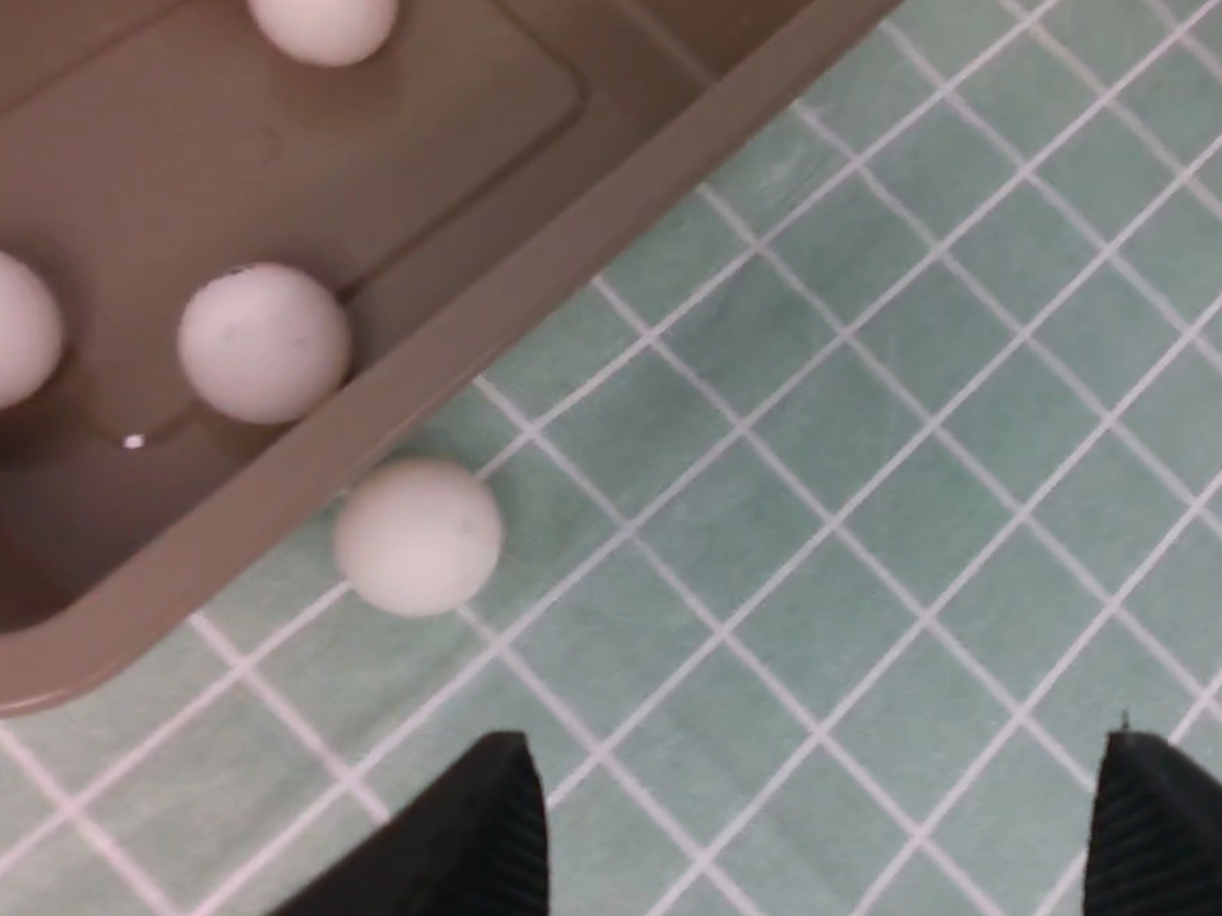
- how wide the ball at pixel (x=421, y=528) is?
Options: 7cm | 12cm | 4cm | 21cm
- 4cm
